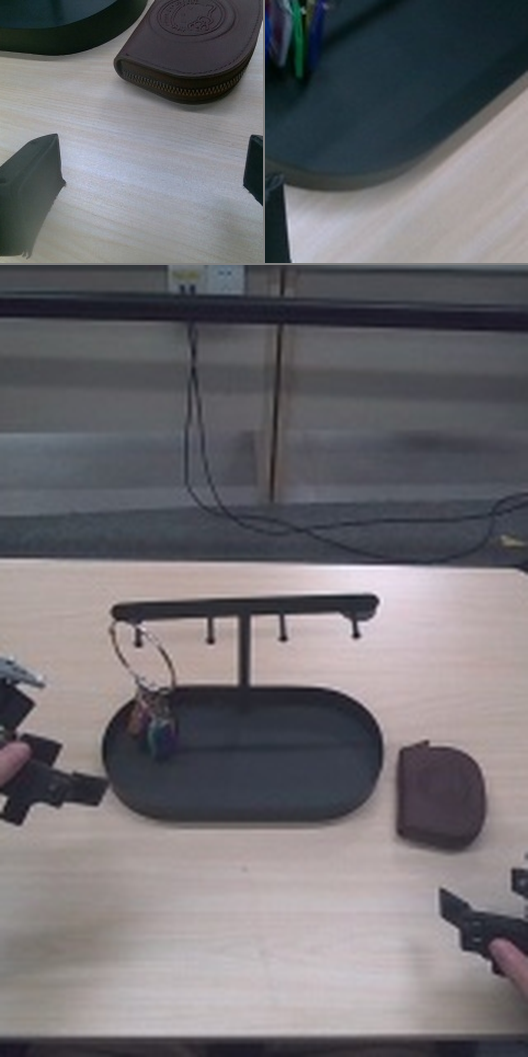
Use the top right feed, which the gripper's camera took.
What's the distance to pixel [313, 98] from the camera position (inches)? 9.6 inches.
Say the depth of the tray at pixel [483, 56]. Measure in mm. 287 millimetres.
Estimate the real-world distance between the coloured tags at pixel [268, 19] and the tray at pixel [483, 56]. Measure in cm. 13.5 centimetres.
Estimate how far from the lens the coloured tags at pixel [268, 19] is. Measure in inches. 8.4 inches.
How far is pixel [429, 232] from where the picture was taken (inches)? 9.1 inches.
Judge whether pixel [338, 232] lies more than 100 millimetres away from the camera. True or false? True.
